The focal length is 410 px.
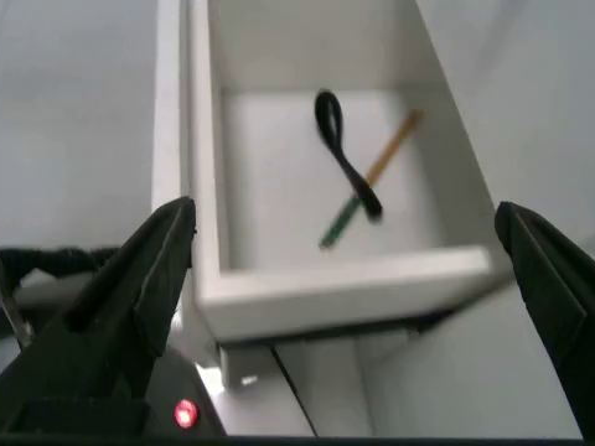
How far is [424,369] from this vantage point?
1.231ft

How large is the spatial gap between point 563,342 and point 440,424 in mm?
318

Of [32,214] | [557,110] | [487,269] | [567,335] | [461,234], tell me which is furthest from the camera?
[32,214]

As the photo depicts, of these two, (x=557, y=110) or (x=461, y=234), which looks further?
(x=461, y=234)

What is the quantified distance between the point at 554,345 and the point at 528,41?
7.16 inches

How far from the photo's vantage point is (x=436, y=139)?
1.667 ft

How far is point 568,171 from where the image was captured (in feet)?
0.620

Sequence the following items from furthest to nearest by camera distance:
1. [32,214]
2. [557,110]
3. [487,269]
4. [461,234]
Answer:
[32,214] > [461,234] > [487,269] > [557,110]

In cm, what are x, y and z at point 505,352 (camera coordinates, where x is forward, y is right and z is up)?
(25.1, 13.3, -8.3)

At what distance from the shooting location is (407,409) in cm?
42.5

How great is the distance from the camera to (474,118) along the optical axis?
0.859ft

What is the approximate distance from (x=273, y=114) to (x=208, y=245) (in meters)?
0.274

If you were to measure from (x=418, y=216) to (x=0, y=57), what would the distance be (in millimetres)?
1070

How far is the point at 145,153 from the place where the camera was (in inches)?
34.61

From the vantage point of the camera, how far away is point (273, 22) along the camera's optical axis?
43.5 cm

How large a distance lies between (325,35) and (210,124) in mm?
206

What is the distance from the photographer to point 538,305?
0.096 metres

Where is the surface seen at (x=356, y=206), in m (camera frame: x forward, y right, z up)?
(0.459, 0.068, 0.019)

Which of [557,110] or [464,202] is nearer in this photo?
[557,110]

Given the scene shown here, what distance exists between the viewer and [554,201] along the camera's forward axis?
0.200 metres

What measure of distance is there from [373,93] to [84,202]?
2.020 feet

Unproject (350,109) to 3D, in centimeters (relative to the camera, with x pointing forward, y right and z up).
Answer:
(51.6, 6.8, 14.7)

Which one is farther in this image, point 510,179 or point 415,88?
point 415,88
